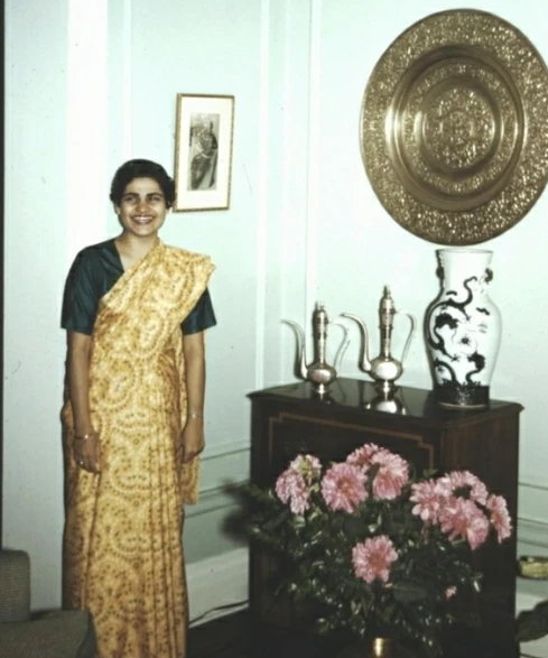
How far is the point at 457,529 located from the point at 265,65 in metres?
2.49

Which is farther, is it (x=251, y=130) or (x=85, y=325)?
(x=251, y=130)

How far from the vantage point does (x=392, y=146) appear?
391cm

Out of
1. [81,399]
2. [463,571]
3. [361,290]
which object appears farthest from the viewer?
[361,290]

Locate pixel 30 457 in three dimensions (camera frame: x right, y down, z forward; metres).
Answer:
(-0.78, 0.42, 3.55)

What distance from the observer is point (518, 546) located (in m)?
3.69

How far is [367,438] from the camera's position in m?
3.55

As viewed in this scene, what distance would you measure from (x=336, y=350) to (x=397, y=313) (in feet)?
1.08

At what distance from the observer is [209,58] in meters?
3.90

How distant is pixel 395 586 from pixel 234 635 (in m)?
2.07

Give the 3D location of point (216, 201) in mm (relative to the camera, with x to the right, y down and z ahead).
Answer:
(-207, -464, 3984)

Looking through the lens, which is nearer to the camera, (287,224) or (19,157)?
(19,157)

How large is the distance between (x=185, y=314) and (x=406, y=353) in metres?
0.91

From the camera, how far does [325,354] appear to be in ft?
13.0

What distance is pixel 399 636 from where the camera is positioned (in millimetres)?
2107

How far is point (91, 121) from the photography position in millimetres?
3369

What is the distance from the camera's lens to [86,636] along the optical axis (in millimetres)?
2544

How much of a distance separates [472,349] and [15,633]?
1.71 meters

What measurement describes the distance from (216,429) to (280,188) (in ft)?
3.14

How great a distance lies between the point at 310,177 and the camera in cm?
416

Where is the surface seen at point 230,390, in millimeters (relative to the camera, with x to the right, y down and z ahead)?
(-166, 234, 4172)

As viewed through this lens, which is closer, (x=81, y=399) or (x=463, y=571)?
(x=463, y=571)

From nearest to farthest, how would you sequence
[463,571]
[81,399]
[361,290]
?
[463,571], [81,399], [361,290]
